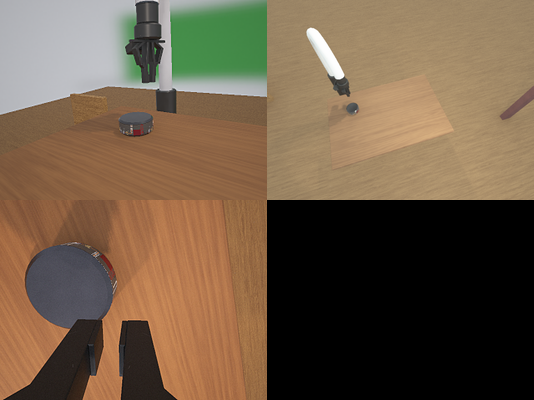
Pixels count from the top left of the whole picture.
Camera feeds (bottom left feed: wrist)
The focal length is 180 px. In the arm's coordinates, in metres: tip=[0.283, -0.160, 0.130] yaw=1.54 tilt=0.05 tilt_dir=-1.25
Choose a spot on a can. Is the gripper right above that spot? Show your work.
Can: at (70, 283)
Where the gripper would land: (130, 274)
Error right in the image ≈ -0.051 m
Error up in the image ≈ -0.002 m
Image right, in the arm's axes = (cos(yaw), sin(yaw)) = (cos(1.54), sin(1.54)) = (0.031, 1.000)
Image up, in the arm's axes = (-sin(yaw), cos(yaw)) = (-1.000, 0.031)
Move = error right · image right + error up · image up = -0.051 · (0.031, 1.000) + (-0.002) · (-1.000, 0.031) = (0.000, -0.051) m
Target = tip + move = (0.283, -0.160) + (0.000, -0.051) = (0.283, -0.211) m
Length of the move = √(0.000² + (-0.051)²) = 0.051 m
Lined up (within 0.02 m)? 0.051 ≥ 0.02, so no
